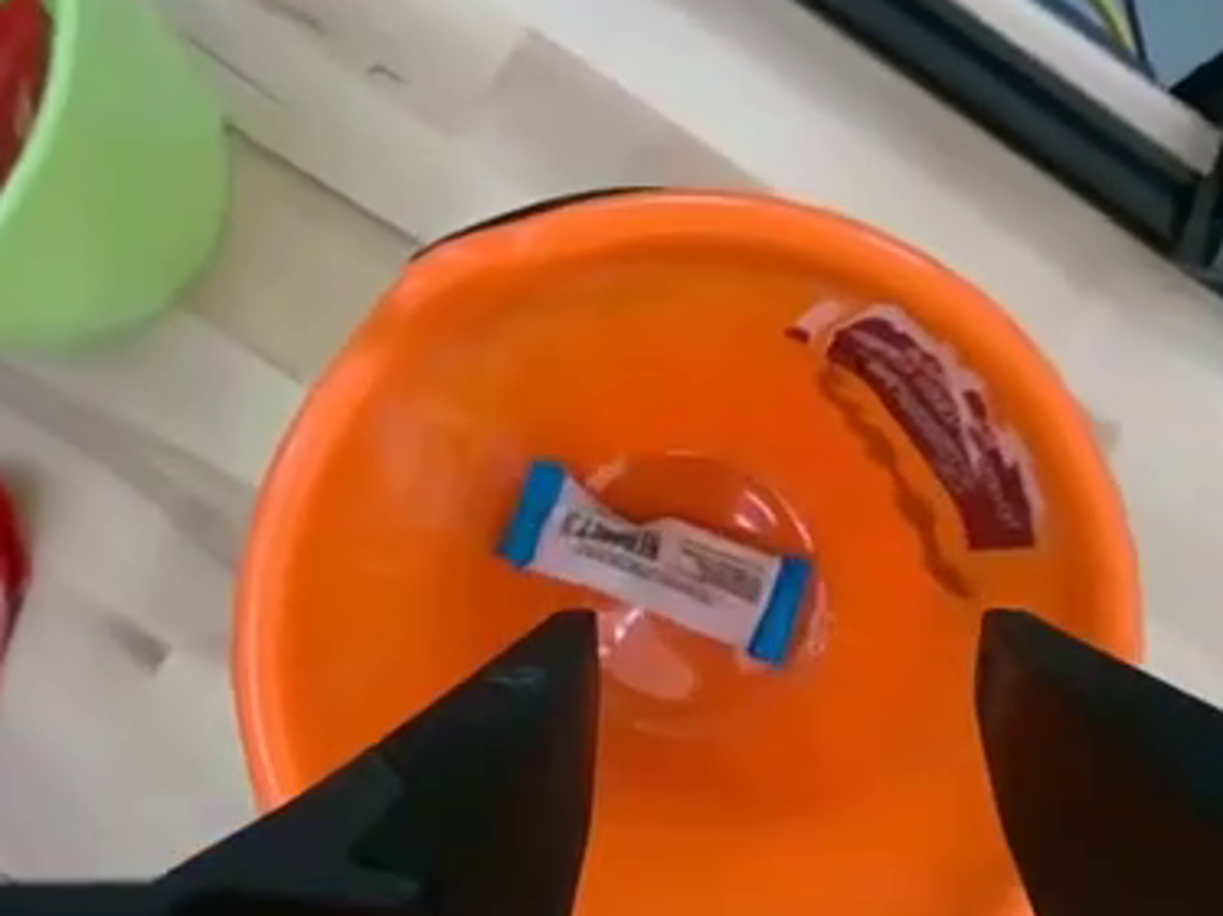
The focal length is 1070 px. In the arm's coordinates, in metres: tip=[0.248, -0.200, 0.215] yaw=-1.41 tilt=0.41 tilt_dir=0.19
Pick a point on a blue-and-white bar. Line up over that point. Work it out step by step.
Blue-and-white bar: pixel (652, 561)
Spot straight below the gripper: (758, 589)
Error right in the image: about -0.031 m
Error up in the image: about 0.008 m
Image right, in the arm's axes = (cos(yaw), sin(yaw)) = (cos(-1.41), sin(-1.41)) = (0.160, -0.987)
Image up, in the arm's axes = (-sin(yaw), cos(yaw)) = (0.987, 0.160)
Move = error right * image right + error up * image up = -0.031 * (0.160, -0.987) + 0.008 * (0.987, 0.160) = (0.003, 0.032) m
Target = tip + move = (0.248, -0.200) + (0.003, 0.032) = (0.251, -0.168) m
Length of the move = sqrt(0.003^2 + 0.032^2) = 0.032 m
Already lined up (within 0.02 m)? 0.032 >= 0.02, so no
